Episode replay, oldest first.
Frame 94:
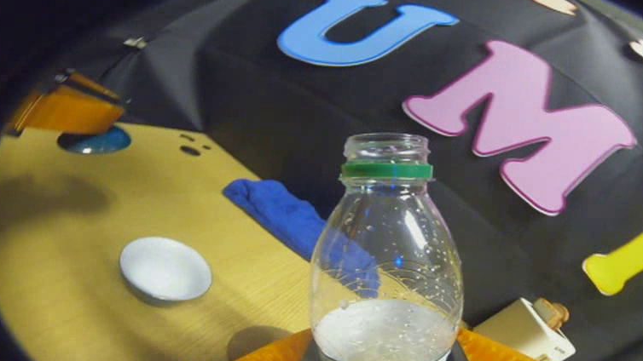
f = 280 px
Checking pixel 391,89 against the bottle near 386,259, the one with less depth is the bottle near 386,259.
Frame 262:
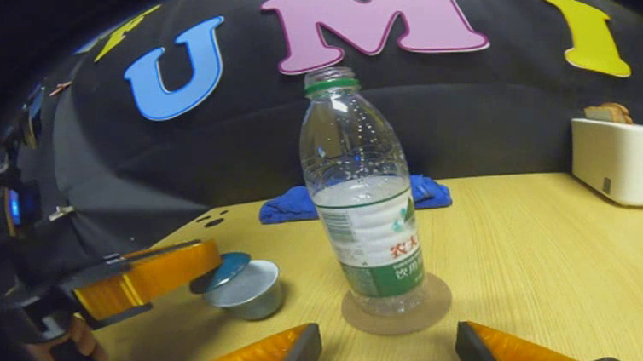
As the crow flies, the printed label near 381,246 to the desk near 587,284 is 8.6 inches.
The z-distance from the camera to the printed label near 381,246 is 7.1 inches.
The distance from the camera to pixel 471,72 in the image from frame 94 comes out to 19.9 inches.
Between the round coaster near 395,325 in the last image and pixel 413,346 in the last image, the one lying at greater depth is the round coaster near 395,325 in the last image.
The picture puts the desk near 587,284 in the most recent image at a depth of 6.3 inches.
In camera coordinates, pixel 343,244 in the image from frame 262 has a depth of 7.5 inches.
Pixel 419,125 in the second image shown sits 22.9 inches from the camera.
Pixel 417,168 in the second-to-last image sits 3.7 inches from the camera.
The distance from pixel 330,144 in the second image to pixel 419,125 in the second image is 18.5 inches.
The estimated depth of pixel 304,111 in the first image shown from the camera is 26.9 inches.
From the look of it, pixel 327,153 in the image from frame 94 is 26.3 inches from the camera.
